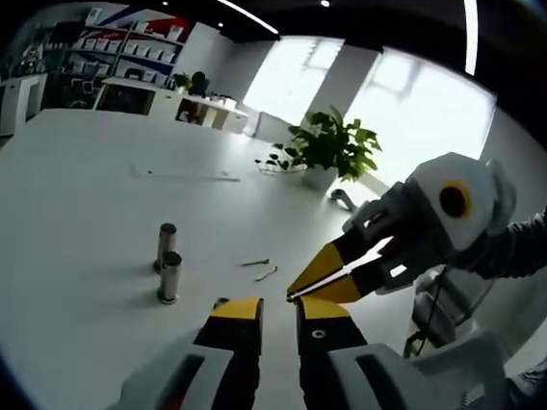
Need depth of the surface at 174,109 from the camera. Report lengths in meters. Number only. 2.35
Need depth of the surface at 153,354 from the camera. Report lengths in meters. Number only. 0.13
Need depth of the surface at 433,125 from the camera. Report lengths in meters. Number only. 1.80
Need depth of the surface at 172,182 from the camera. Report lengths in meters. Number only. 0.40
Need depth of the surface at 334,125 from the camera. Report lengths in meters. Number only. 0.80
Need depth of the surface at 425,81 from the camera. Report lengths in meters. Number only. 1.78
